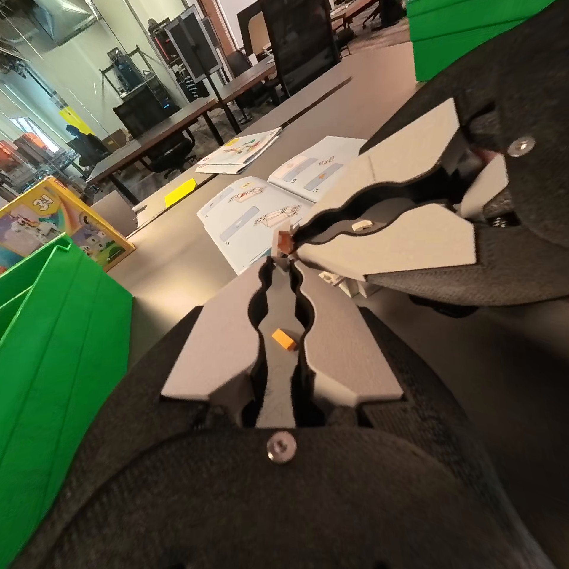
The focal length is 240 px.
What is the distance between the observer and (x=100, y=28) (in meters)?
4.07

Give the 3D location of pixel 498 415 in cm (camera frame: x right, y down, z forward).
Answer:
(10.2, 6.2, 11.3)

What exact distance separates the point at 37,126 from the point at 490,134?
7.07m

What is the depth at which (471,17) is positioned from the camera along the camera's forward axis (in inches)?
10.53

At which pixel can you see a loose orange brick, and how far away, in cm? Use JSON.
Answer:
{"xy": [284, 339], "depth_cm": 17.6}

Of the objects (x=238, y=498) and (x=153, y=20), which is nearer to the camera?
(x=238, y=498)

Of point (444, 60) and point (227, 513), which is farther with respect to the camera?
point (444, 60)

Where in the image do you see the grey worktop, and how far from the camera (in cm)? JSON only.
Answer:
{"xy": [172, 277], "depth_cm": 31.6}

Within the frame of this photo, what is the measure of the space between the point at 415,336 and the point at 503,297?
0.272 ft

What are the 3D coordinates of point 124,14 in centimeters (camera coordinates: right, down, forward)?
(-268.9, -454.0, 400.8)

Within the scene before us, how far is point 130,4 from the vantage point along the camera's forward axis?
13.092ft

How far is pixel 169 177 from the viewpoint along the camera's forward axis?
3.56 m

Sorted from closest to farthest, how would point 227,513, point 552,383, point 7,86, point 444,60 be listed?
1. point 227,513
2. point 552,383
3. point 444,60
4. point 7,86

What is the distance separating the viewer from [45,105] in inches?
174.03

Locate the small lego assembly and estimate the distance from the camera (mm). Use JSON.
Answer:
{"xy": [281, 246], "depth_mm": 140}

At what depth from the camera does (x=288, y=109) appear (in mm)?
567

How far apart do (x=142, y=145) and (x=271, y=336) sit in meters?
2.36

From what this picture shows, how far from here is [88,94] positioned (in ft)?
14.52

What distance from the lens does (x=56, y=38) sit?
4.04 meters

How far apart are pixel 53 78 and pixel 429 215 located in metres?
6.84
